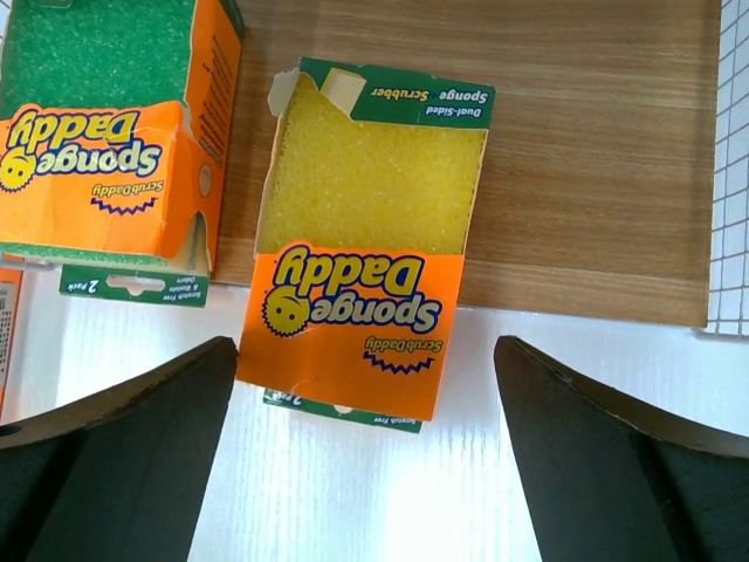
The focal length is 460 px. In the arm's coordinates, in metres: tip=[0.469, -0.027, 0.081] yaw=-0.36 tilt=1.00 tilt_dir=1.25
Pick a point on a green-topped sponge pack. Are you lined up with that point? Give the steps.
Green-topped sponge pack: at (118, 87)
Where the gripper would land if it went straight down: (362, 347)
Gap right in the image ~ -0.087 m
Gap up in the image ~ 0.090 m
Image right, in the arm's axes = (cos(yaw), sin(yaw)) = (cos(-0.36), sin(-0.36)) = (0.936, -0.352)
Image up, in the arm's axes = (-sin(yaw), cos(yaw)) = (0.352, 0.936)
Move = gap right * image right + gap up * image up = -0.087 * (0.936, -0.352) + 0.090 * (0.352, 0.936) = (-0.050, 0.115) m
Goal = tip + move = (0.469, -0.027) + (-0.050, 0.115) = (0.419, 0.088) m
Distance to move = sqrt((-0.050)**2 + 0.115**2) = 0.125 m
Lined up (within 0.02 m)? 0.125 >= 0.02, so no
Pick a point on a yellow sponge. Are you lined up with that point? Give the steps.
Yellow sponge: at (372, 186)
Where the gripper would land if it went straight down: (362, 347)
Gap right in the image ~ 0.003 m
Gap up in the image ~ 0.052 m
Image right, in the arm's axes = (cos(yaw), sin(yaw)) = (cos(-0.36), sin(-0.36)) = (0.936, -0.352)
Image up, in the arm's axes = (-sin(yaw), cos(yaw)) = (0.352, 0.936)
Move = gap right * image right + gap up * image up = 0.003 * (0.936, -0.352) + 0.052 * (0.352, 0.936) = (0.021, 0.048) m
Goal = tip + move = (0.469, -0.027) + (0.021, 0.048) = (0.490, 0.021) m
Distance to move = sqrt(0.021**2 + 0.048**2) = 0.052 m
Lined up (within 0.02 m)? 0.052 >= 0.02, so no
